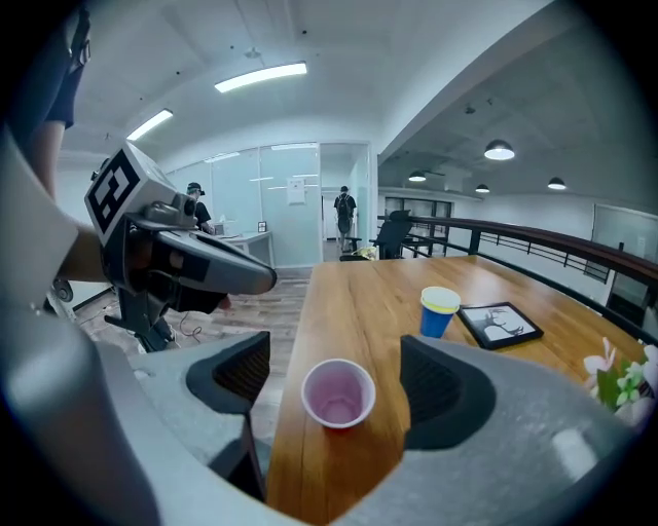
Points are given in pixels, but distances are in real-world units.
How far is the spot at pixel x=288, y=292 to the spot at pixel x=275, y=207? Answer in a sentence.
From the spot at pixel x=288, y=292 to the spot at pixel x=275, y=207 it is 1.66 m.
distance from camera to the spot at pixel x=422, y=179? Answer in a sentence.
The camera is separated from the spot at pixel x=422, y=179 by 3.96 m.
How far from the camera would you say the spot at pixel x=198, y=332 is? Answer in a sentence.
Measured from the camera, the spot at pixel x=198, y=332 is 1.21 m away.
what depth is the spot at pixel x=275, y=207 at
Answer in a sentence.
Relative to the camera, the spot at pixel x=275, y=207 sits at a depth of 2.75 m.
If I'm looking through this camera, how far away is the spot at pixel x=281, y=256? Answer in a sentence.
The spot at pixel x=281, y=256 is at a depth of 3.00 m.
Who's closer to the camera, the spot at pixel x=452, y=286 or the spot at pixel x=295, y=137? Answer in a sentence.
Looking at the spot at pixel x=452, y=286 and the spot at pixel x=295, y=137, what sits nearer the lens is the spot at pixel x=452, y=286.
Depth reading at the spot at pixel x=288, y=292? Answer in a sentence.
Measured from the camera, the spot at pixel x=288, y=292 is 2.07 m away.
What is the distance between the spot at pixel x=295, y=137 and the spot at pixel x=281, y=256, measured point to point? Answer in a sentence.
Taking depth into account, the spot at pixel x=295, y=137 and the spot at pixel x=281, y=256 are 2.29 m apart.
